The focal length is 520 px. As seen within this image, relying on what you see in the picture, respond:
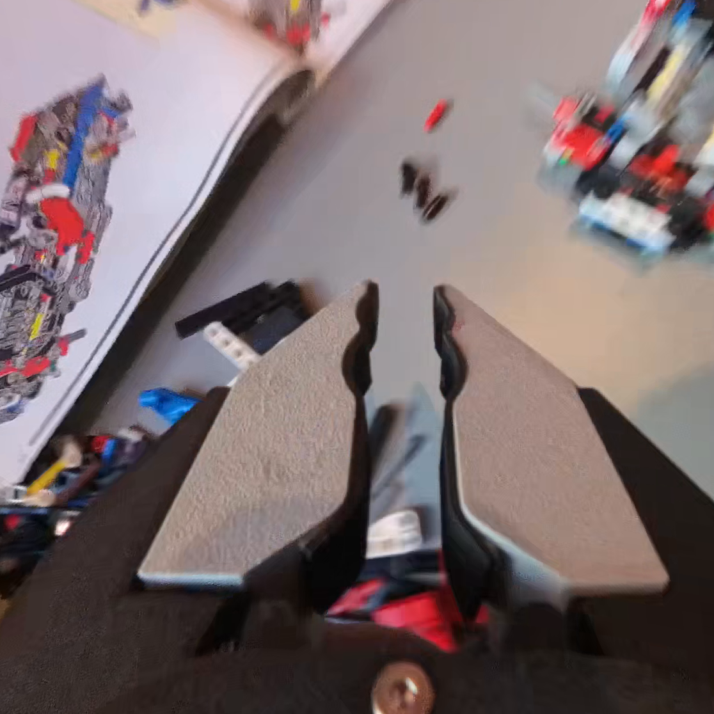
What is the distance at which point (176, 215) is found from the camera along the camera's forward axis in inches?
9.36

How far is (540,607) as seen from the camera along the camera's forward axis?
6.0 centimetres

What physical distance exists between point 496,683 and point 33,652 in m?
0.05

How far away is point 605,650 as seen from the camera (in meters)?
0.06

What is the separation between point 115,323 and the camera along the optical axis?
0.776 feet

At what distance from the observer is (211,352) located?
0.25m

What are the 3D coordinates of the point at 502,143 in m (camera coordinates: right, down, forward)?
(0.070, -0.103, 0.237)

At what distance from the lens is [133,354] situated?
257mm

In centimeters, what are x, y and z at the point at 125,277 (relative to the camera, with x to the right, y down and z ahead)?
(-10.1, -3.6, 24.0)

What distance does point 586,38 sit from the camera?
23.8 centimetres

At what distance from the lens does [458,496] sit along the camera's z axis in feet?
0.24

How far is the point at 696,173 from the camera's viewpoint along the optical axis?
7.47 inches

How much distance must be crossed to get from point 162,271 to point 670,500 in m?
0.23

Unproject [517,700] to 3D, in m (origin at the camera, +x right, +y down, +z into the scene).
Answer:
(0.016, 0.033, 0.050)
